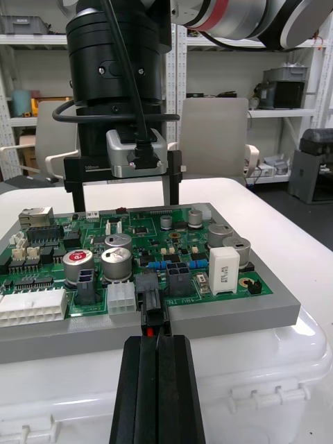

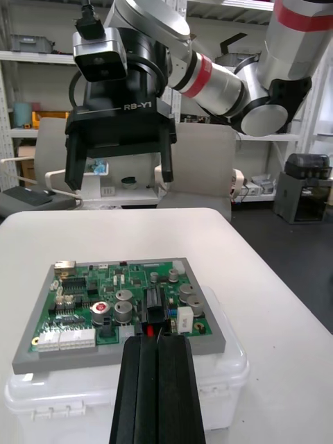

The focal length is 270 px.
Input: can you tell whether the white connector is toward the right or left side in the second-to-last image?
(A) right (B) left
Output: (B)
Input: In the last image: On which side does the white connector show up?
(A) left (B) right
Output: (A)
